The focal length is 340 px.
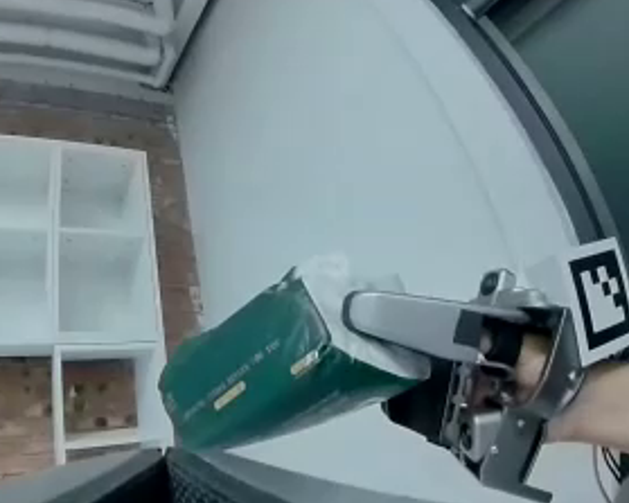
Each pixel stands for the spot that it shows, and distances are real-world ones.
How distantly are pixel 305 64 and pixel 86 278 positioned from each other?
3.183ft

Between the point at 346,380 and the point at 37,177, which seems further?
the point at 37,177

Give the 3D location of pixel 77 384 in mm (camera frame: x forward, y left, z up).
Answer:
(848, 723, -435)

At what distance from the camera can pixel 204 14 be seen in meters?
1.450

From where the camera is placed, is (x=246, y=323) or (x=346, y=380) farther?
(x=246, y=323)

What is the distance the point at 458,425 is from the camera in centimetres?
23.7

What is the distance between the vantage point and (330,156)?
92.3cm

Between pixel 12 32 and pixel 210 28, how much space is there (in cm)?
86.3

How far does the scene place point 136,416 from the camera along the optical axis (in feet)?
3.120

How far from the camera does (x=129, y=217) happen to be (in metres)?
1.042

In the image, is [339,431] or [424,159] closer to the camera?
[424,159]

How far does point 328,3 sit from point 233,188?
0.668 metres

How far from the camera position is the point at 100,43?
1.120 meters

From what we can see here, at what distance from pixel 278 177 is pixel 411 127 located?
0.439 m

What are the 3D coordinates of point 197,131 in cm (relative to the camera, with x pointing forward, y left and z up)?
(143.3, 48.5, 54.6)

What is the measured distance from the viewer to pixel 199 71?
1.447m

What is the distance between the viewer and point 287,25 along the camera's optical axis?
104.6cm

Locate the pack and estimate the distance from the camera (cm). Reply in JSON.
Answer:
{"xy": [271, 364], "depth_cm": 19.9}
